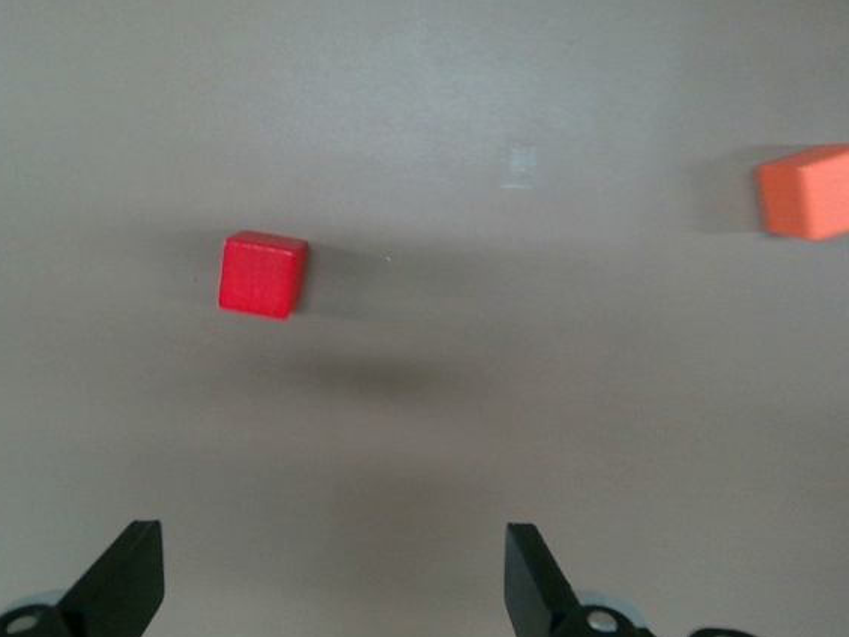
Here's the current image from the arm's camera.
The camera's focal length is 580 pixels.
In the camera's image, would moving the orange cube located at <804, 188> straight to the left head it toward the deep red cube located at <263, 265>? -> yes
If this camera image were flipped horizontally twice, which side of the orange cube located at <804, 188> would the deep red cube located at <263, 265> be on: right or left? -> left
